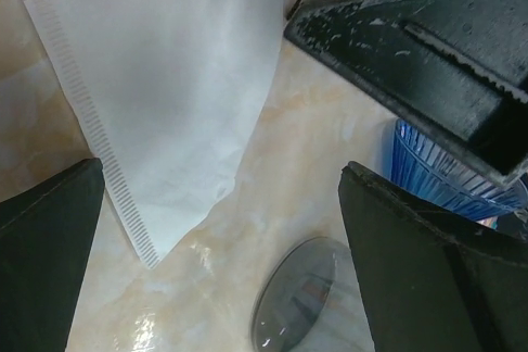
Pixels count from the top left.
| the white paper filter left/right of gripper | Left. |
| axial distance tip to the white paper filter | 4 centimetres. |
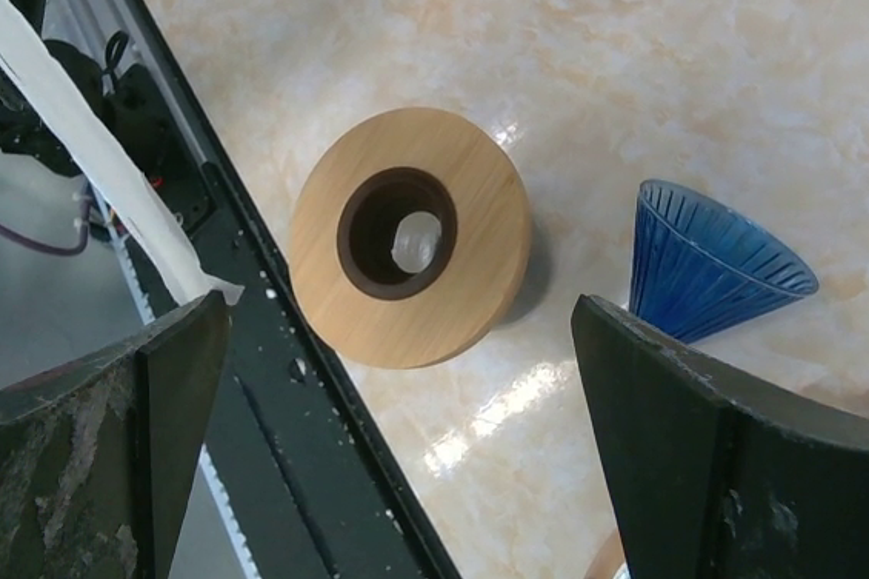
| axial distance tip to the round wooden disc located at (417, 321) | 5 centimetres. |
